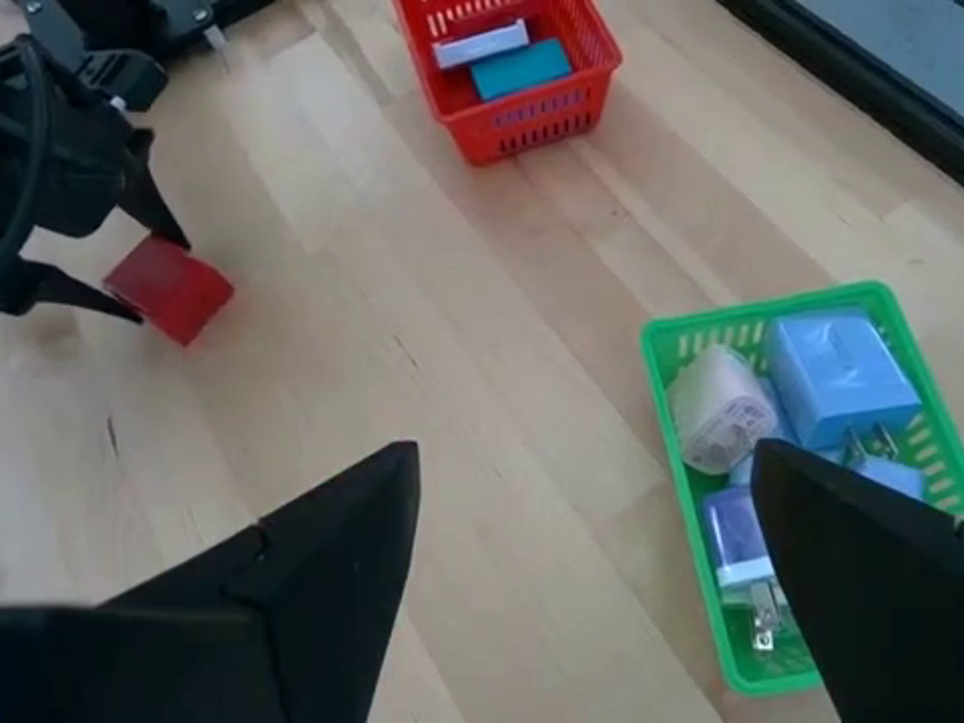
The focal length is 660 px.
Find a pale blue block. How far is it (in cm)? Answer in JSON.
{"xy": [846, 388], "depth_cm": 26.9}
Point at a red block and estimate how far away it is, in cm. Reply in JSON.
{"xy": [163, 282], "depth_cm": 37.7}
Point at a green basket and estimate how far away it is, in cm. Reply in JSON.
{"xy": [762, 673], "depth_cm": 23.3}
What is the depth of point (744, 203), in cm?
38.5
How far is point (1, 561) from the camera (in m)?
0.344
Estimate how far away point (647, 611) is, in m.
0.296
